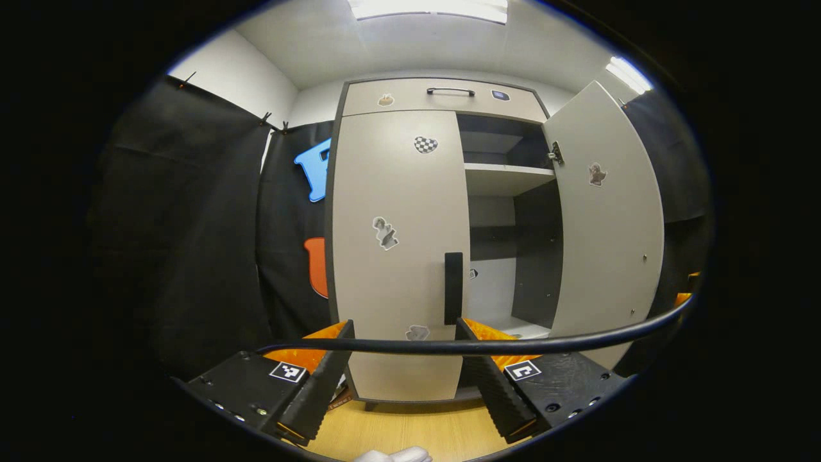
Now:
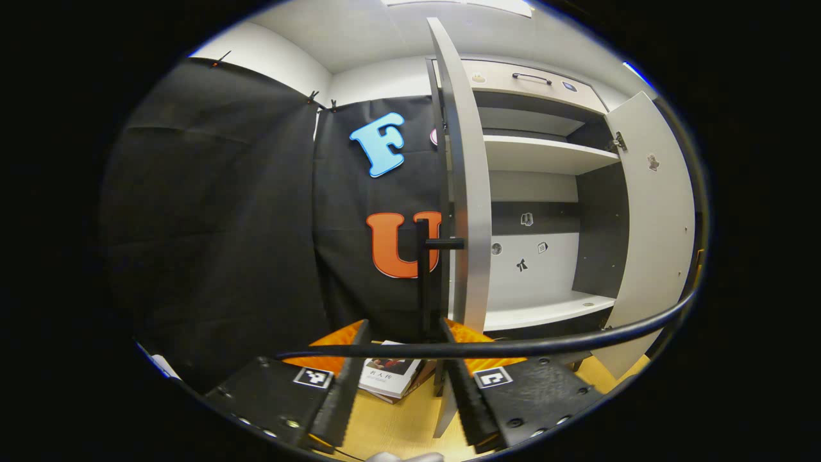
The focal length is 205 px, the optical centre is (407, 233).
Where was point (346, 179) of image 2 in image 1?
[288, 203]
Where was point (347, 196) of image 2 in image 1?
[287, 219]
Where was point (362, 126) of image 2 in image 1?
[306, 150]
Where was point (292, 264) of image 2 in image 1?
[236, 281]
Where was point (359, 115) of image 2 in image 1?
[306, 138]
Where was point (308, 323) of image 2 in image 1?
[256, 334]
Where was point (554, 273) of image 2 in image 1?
[492, 299]
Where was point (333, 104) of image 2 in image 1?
[285, 126]
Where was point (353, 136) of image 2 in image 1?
[297, 160]
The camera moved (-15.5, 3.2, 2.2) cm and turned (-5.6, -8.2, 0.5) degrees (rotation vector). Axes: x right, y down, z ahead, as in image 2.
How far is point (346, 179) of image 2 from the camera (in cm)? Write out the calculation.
Same point in image 1: (288, 203)
Lens distortion: too large to triangulate
Estimated depth ≈ 82.7 cm
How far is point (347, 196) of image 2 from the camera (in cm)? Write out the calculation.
Same point in image 1: (287, 219)
Lens distortion: too large to triangulate
Estimated depth ≈ 82.7 cm
